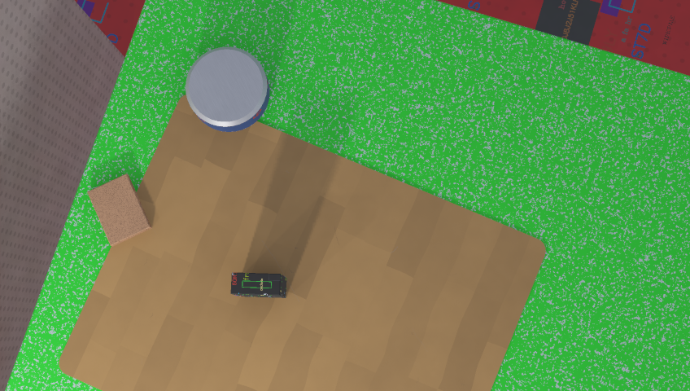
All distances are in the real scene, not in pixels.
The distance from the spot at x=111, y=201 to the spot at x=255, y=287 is 19.3 centimetres.
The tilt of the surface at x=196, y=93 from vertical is 90 deg.
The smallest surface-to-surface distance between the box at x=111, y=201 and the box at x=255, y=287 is 10.7 centimetres.
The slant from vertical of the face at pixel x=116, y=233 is 90 deg.
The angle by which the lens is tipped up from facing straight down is 8 deg.
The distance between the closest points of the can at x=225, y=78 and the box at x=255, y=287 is 15.3 centimetres.
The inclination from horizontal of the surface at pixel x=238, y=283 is 0 deg.
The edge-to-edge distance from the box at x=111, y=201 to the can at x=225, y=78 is 9.5 centimetres.
